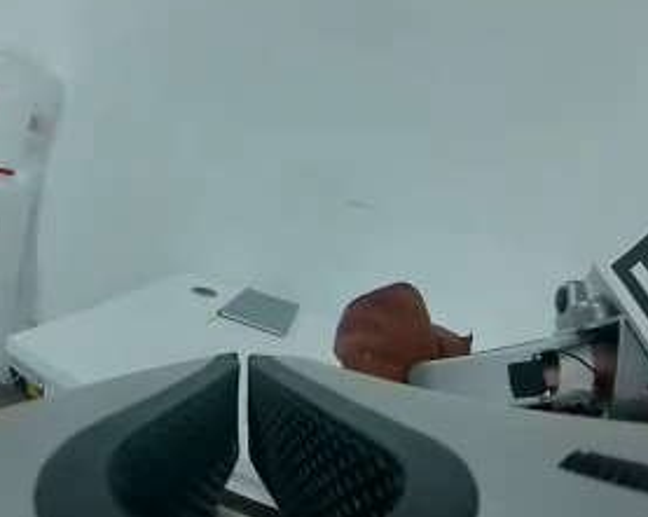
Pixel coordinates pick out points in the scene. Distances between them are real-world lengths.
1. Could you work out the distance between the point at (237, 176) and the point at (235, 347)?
Roughly 53.4 cm.
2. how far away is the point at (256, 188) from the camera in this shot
Roughly 98.4 cm.
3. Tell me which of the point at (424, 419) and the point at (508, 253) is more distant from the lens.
The point at (508, 253).
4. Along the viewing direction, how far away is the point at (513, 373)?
Roughly 19.2 cm.
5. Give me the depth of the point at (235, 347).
Roughly 64.9 cm.
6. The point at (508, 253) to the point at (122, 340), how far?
Roughly 93.8 cm.
